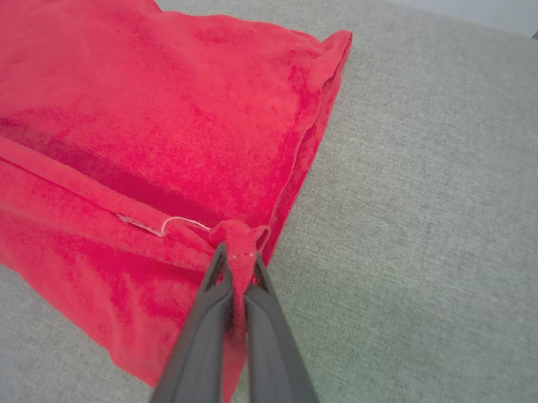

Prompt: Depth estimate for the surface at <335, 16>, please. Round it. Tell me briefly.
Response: Approximately 9 in.

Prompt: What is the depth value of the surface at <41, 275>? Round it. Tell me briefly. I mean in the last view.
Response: Approximately 6 in.

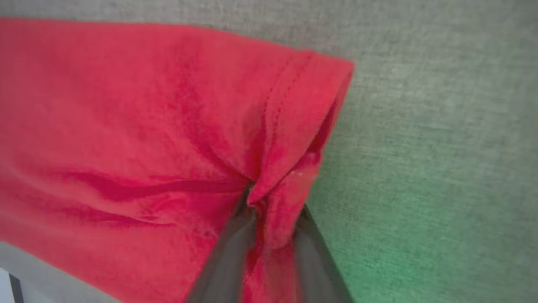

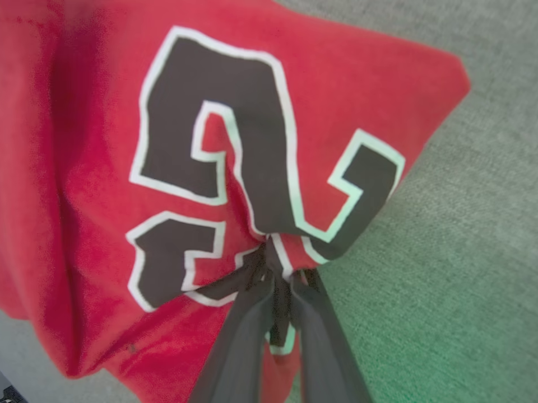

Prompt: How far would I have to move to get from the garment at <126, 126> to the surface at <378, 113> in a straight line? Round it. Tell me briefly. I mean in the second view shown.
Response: Estimated: 4 in.

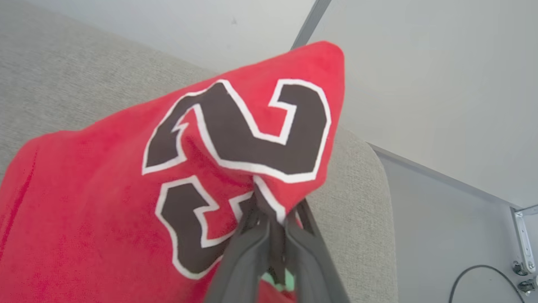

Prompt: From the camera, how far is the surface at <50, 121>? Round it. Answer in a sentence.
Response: The depth is 9 in.

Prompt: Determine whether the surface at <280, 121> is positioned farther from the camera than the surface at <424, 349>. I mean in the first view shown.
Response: yes

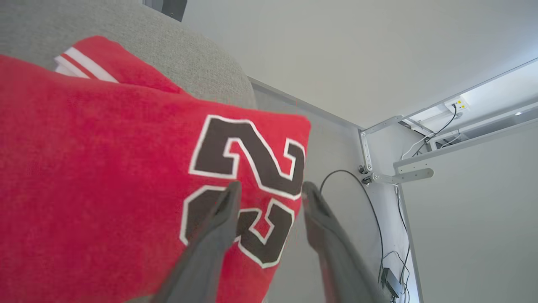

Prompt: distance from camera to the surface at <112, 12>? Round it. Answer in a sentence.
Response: The depth is 8 in.

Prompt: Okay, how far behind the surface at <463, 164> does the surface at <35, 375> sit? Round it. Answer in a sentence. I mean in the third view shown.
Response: The surface at <35, 375> is farther by 2 in.

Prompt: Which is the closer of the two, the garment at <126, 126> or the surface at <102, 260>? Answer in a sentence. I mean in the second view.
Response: The garment at <126, 126> is nearer the lens.

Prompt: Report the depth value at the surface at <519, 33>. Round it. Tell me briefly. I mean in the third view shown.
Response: Around 3 in.

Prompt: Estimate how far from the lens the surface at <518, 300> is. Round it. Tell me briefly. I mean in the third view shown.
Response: Close to 3 in.

